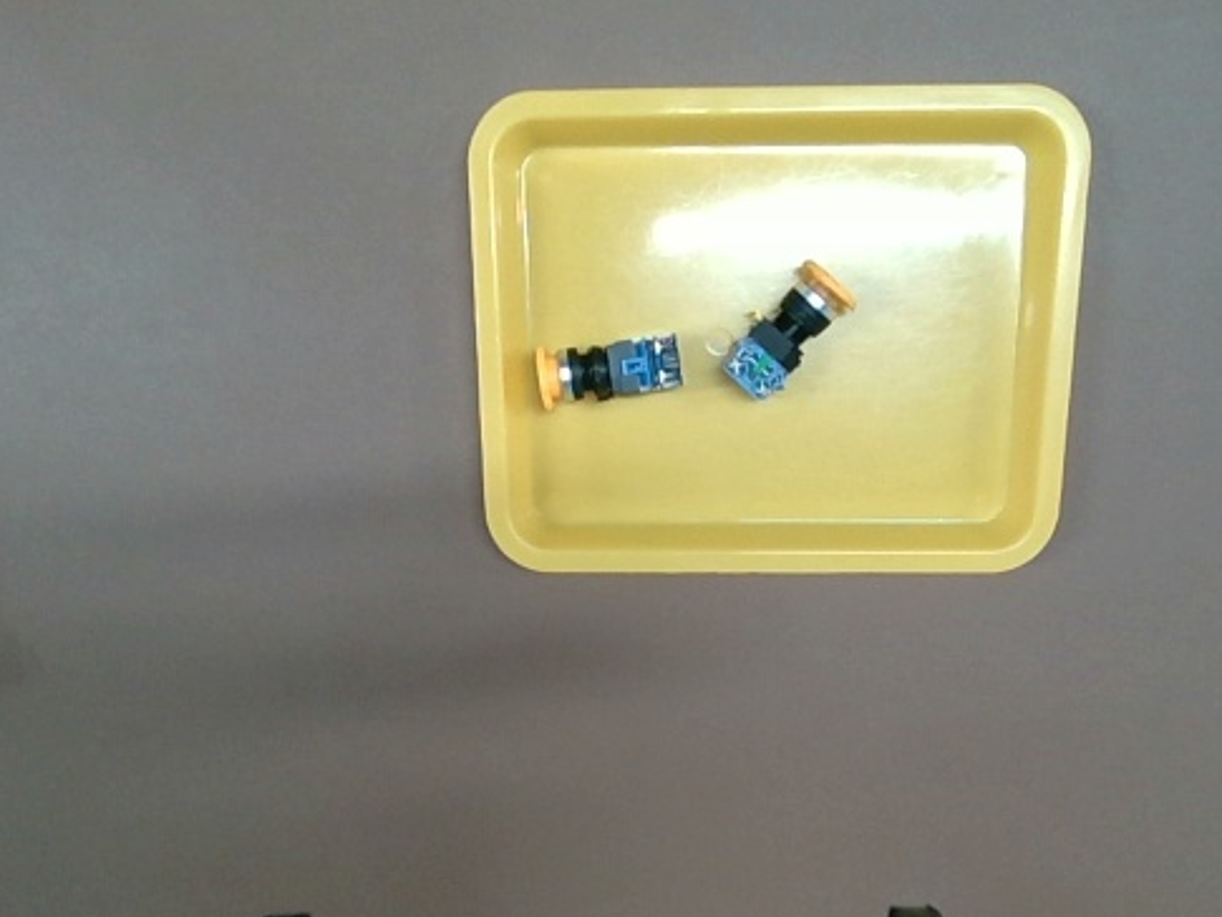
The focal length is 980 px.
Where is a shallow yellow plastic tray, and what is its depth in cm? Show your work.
Position in the image: (636, 215)
Endpoints: (477, 328), (1072, 328)
Span in pixels = 1072 - 477 = 595 px
Real span ≈ 33.1 cm
Distance = focal length · real span / span in pixels = 980 · 33.1 / 595 = 54.5 cm
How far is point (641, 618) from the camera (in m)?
0.612
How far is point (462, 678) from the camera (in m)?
0.627
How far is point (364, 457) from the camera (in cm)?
59.4
